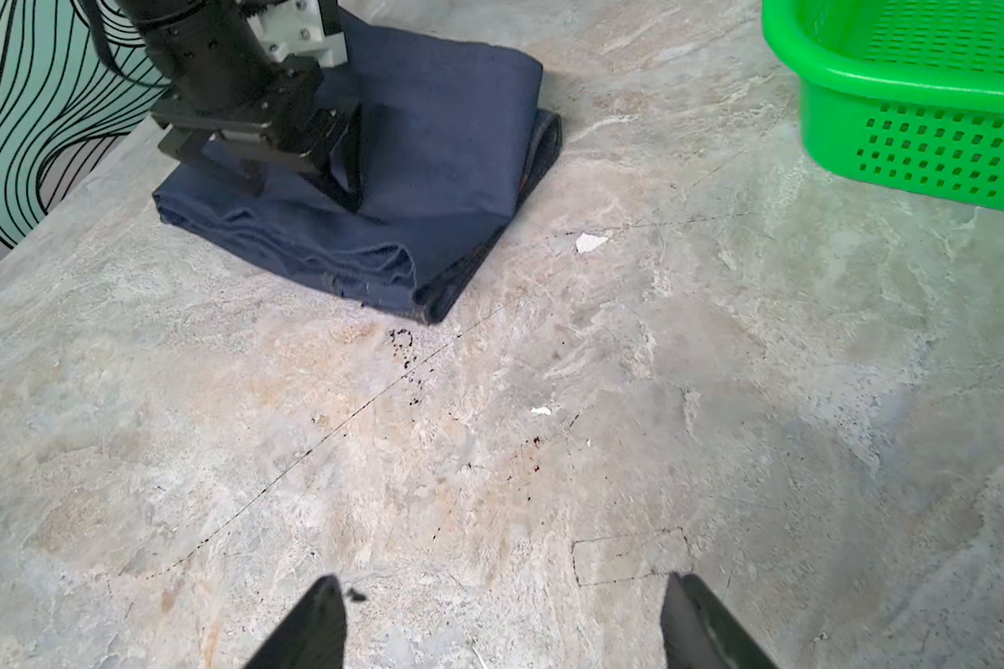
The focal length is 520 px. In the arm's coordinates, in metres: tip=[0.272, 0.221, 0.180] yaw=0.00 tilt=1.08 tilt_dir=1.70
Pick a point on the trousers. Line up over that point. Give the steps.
Trousers: pixel (446, 119)
Spot straight below the gripper: (588, 647)
Offset right in the picture ≈ -0.064 m
Offset up in the picture ≈ 0.301 m
Picture right, in the arm's axes = (cos(yaw), sin(yaw)) = (cos(0.00), sin(0.00)) = (1.000, 0.000)
Picture up, in the arm's axes = (-sin(yaw), cos(yaw)) = (0.000, 1.000)
Move = offset right · picture right + offset up · picture up = -0.064 · (1.000, 0.000) + 0.301 · (0.000, 1.000) = (-0.064, 0.301) m
Goal = tip + move = (0.272, 0.221) + (-0.064, 0.301) = (0.208, 0.522) m
Length of the move = √((-0.064)² + 0.301²) = 0.308 m
Lined up before the move (within 0.02 m)? 0.308 ≥ 0.02, so no
